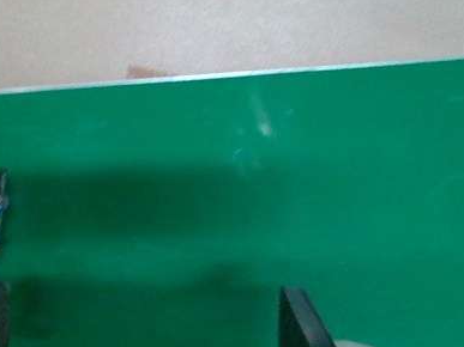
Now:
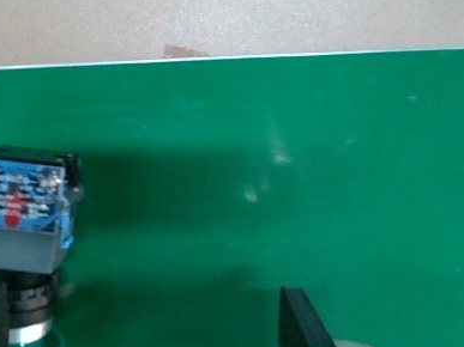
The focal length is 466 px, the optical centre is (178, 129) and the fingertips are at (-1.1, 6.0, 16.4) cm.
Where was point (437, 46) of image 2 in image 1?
[374, 60]
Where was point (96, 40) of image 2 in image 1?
[67, 63]
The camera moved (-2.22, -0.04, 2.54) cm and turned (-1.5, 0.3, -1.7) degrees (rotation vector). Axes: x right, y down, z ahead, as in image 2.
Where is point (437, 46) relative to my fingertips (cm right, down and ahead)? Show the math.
Same point in image 1: (374, 60)
Lens distortion: small
Without the rotation = (374, 60) rotated by (1.5, -0.3, 1.7) degrees = (374, 53)
Parallax in x = 374 - 437 = -63 px
Pixels from centre = 374 - 178 = 196 px
Depth = (focal length * move right - pixels from centre * move ahead) / parallax = (466 * (-2.22) - 196 * 2.54) / (-63) = (-1034.52 - 497.84) / (-63) = -1532.36 / (-63) = 24.3 cm
Right of the camera: about 13.7 cm
Down from the camera: about -4.4 cm
From the fingertips = (right, down, depth) - fingertips = (13.7, -4.4, 24.3) - (-1.1, 6.0, 16.4) = (14.8, -10.4, 7.9) cm
Would closing now pinch that exact spot? no
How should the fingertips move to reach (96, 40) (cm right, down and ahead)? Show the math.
Same point in image 1: (67, 63)
Lens distortion: small
Without the rotation = (67, 63) rotated by (1.5, -0.3, 1.7) degrees = (66, 47)
Parallax in x = 66 - 96 = -30 px
Pixels from centre = 66 - 178 = -112 px
Depth = (focal length * move right - pixels from centre * move ahead) / parallax = (466 * (-2.22) - (-112) * 2.54) / (-30) = (-1034.52 - (-284.48)) / (-30) = -750.04 / (-30) = 25.0 cm
Right of the camera = (x - centre x) * depth / focal length = (96 - 178) * 25.0 / 466 = -4.4 cm
Down from the camera = (y - centre y) * depth / focal length = (40 - 129) * 25.0 / 466 = -4.8 cm
From the fingertips = (right, down, depth) - fingertips = (-4.4, -4.8, 25.0) - (-1.1, 6.0, 16.4) = (-3.3, -10.8, 8.6) cm
Would closing now pinch that exact spot? no
